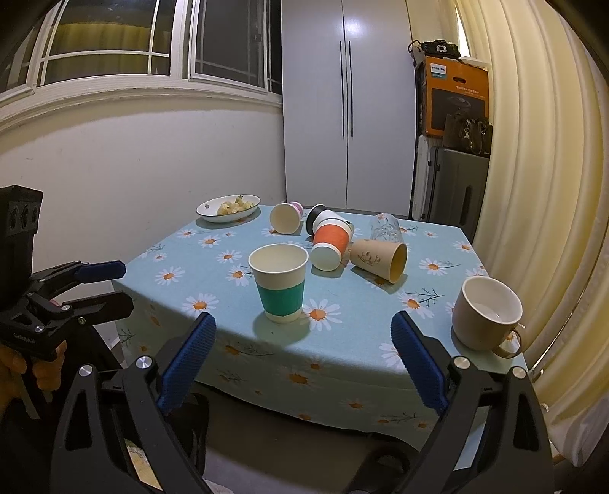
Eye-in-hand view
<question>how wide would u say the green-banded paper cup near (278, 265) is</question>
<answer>About 0.06 meters</answer>
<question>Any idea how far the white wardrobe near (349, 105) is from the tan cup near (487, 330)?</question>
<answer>About 1.68 meters</answer>
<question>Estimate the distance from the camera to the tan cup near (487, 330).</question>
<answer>About 0.20 meters</answer>
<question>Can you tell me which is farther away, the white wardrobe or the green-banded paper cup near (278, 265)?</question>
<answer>The white wardrobe</answer>
